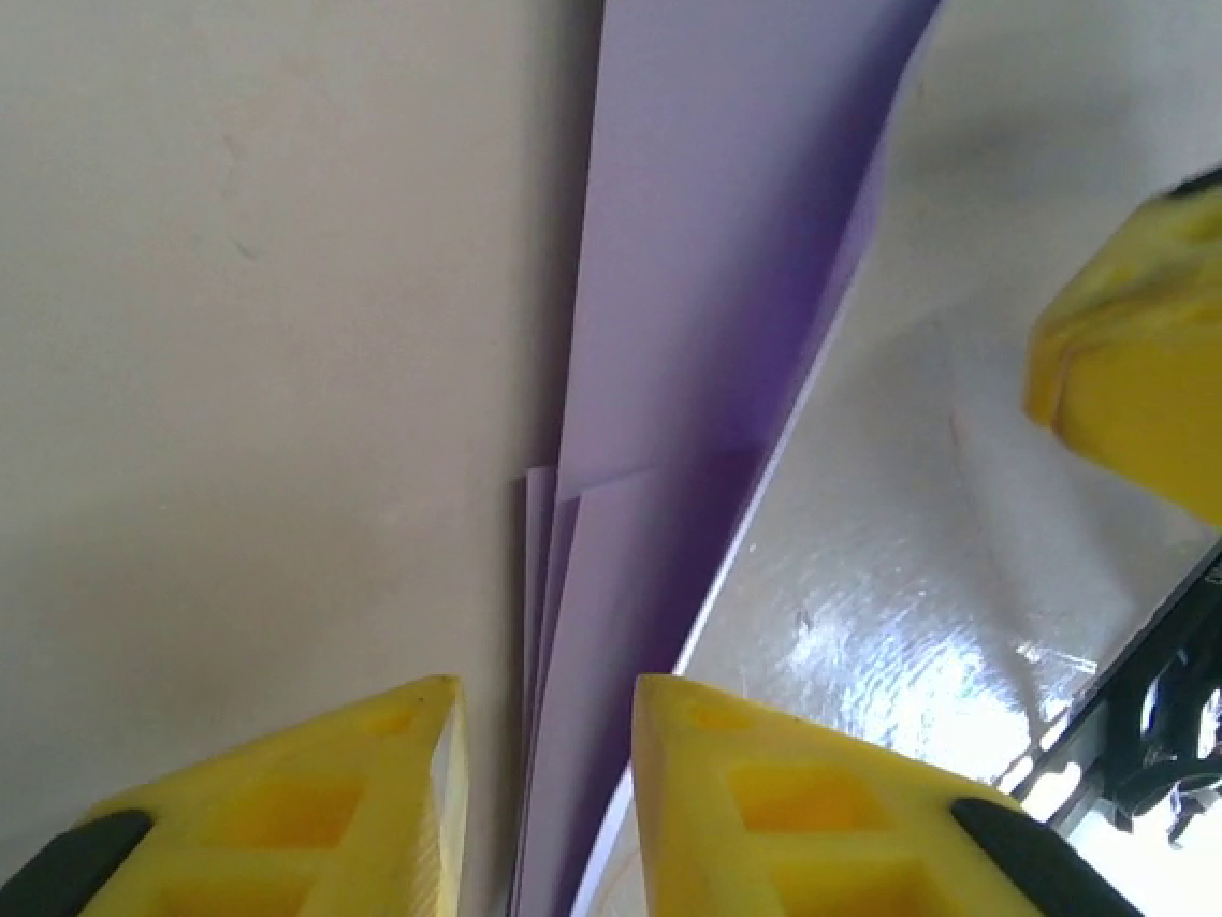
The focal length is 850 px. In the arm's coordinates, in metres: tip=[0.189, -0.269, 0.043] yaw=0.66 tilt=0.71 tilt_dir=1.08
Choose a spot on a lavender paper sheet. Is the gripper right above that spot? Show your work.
Lavender paper sheet: at (765, 9)
Spot straight below the gripper: (429, 637)
Offset right in the picture ~ 0.063 m
Offset up in the picture ~ 0.088 m
Picture right, in the arm's axes = (cos(yaw), sin(yaw)) = (cos(0.66), sin(0.66)) = (0.790, 0.613)
Picture up, in the arm's axes = (-sin(yaw), cos(yaw)) = (-0.613, 0.790)
Move = offset right * picture right + offset up * picture up = 0.063 * (0.790, 0.613) + 0.088 * (-0.613, 0.790) = (-0.004, 0.108) m
Goal = tip + move = (0.189, -0.269) + (-0.004, 0.108) = (0.185, -0.161) m
Length of the move = sqrt((-0.004)**2 + 0.108**2) = 0.108 m
Lined up (within 0.02 m)? 0.108 >= 0.02, so no
